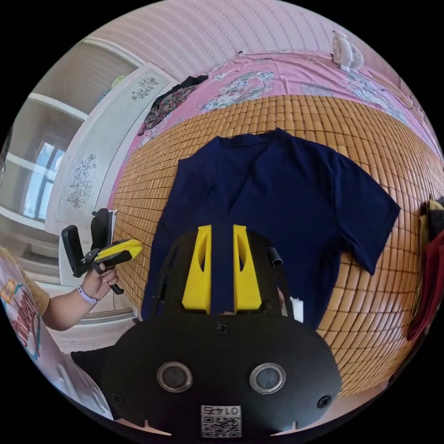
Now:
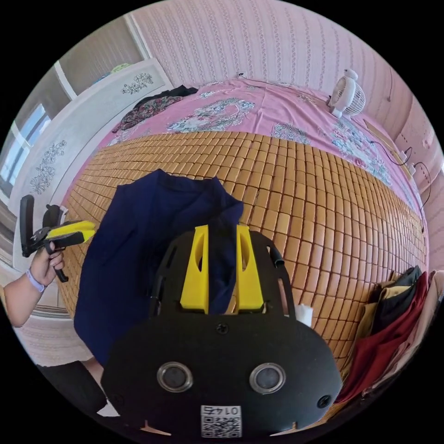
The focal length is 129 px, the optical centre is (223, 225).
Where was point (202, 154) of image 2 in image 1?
[253, 117]
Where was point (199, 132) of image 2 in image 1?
[237, 103]
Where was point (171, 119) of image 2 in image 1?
[200, 102]
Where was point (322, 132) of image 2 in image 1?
[341, 86]
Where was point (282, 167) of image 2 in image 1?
[324, 116]
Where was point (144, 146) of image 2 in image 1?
[186, 129]
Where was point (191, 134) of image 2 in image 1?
[231, 107]
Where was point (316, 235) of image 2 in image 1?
[369, 161]
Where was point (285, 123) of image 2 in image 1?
[309, 83]
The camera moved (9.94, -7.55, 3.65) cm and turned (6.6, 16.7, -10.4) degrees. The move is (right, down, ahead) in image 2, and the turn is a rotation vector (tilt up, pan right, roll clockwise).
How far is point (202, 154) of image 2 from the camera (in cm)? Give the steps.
Match in image 1: (253, 117)
Lens distortion: too large to triangulate
Estimated depth ≈ 30.7 cm
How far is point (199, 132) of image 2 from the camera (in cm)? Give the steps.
Match in image 1: (237, 103)
Lens distortion: too large to triangulate
Estimated depth ≈ 36.3 cm
